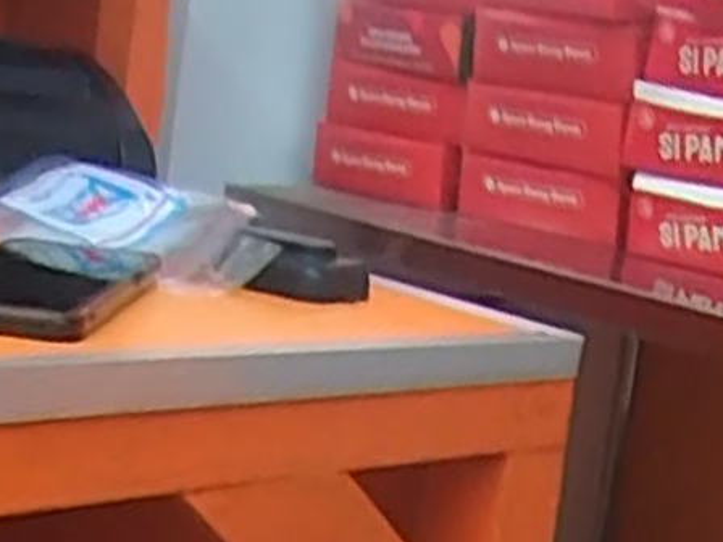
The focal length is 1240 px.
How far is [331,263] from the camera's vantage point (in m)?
0.634

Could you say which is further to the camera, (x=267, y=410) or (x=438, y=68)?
(x=438, y=68)

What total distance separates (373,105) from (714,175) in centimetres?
43.5

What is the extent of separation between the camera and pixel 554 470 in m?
0.602

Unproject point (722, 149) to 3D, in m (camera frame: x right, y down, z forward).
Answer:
(0.292, -0.099, 0.994)

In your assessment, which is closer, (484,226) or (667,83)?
(667,83)

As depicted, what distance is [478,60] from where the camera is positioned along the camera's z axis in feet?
3.816

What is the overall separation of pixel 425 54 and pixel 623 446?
1.967 feet

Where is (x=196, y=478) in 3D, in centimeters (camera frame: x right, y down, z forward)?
(-6.2, 7.7, 46.7)

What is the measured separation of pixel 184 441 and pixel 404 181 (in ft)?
2.750

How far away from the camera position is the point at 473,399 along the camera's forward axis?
55.5 centimetres

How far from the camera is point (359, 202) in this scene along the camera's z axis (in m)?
1.277

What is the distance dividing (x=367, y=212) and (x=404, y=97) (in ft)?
0.440

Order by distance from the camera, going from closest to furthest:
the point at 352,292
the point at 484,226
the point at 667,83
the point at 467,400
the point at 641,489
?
the point at 467,400 → the point at 352,292 → the point at 667,83 → the point at 484,226 → the point at 641,489

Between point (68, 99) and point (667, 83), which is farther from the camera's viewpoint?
point (667, 83)

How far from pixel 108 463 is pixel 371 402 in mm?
118

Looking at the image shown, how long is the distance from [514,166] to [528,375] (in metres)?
0.619

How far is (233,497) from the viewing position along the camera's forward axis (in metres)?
0.484

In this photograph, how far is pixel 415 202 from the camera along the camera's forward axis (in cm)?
126.6

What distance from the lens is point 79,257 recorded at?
0.651 metres

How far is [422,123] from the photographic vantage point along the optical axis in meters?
1.279

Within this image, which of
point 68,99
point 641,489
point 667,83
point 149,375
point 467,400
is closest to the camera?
point 149,375

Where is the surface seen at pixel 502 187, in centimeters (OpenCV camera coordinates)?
(13.3, -7.9, 116.6)
